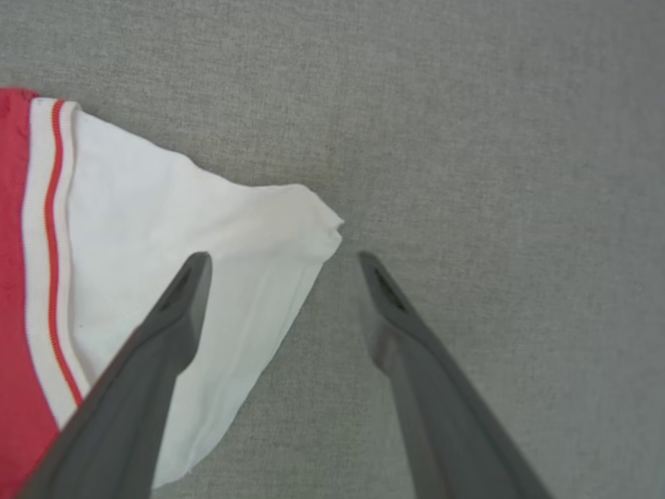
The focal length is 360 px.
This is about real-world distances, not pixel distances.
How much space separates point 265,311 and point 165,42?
0.422 feet

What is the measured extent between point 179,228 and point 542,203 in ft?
0.597

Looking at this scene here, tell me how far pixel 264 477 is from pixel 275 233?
11.7 cm

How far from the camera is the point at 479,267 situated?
191 mm

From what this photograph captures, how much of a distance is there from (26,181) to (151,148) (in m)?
0.053

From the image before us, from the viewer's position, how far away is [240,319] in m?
0.154

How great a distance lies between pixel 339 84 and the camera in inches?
6.59

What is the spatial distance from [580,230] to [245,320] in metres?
0.183

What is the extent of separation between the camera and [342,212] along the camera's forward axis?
0.169 meters

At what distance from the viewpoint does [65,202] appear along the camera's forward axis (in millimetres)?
131

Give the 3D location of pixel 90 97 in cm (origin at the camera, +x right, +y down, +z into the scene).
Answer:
(-10.4, -6.6, 13.8)

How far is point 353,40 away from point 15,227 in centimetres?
17.2

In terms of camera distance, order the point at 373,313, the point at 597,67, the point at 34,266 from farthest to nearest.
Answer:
the point at 597,67 → the point at 34,266 → the point at 373,313

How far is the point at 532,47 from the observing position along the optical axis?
0.197 m

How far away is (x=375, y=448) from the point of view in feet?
0.588

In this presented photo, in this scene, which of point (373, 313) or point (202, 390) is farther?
point (202, 390)

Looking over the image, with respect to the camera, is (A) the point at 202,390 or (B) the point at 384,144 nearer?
(A) the point at 202,390

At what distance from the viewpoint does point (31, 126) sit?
12.6cm

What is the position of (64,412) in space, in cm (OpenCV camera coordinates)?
(-11.1, 6.8, 13.2)

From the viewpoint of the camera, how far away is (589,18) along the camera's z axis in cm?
20.9

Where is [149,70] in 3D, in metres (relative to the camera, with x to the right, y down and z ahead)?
(-0.080, -0.079, 0.144)

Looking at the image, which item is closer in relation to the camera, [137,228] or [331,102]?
[137,228]

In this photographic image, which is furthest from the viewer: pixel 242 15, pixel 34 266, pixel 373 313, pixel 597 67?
pixel 597 67
